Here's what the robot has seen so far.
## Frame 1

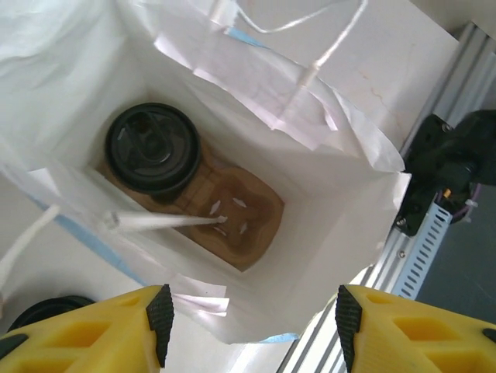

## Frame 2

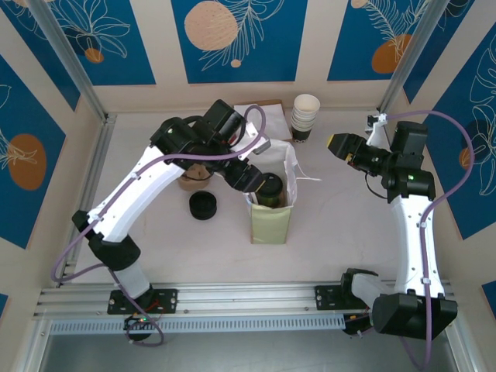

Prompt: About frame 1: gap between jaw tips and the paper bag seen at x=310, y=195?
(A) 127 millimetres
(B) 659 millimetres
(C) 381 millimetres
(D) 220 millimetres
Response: (D) 220 millimetres

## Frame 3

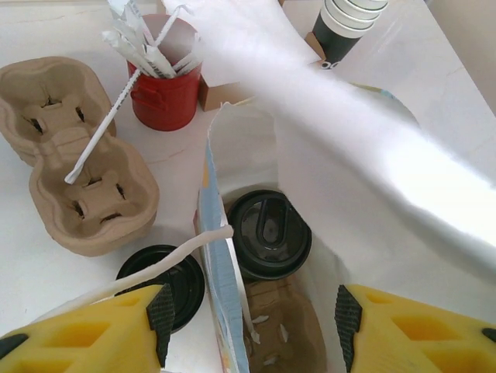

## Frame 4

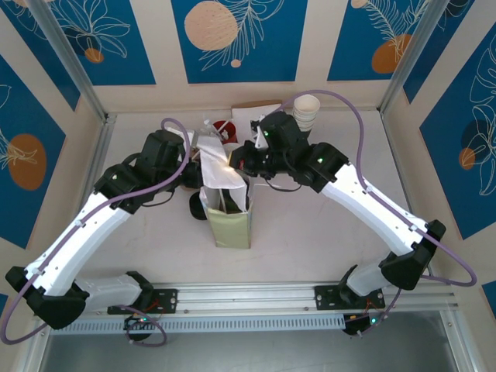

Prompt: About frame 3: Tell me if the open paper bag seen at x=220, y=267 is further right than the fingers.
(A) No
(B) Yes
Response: (A) No

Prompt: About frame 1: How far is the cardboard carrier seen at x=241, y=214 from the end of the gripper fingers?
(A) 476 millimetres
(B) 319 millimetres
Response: (B) 319 millimetres

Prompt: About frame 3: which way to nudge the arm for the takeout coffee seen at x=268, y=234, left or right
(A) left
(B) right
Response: (B) right

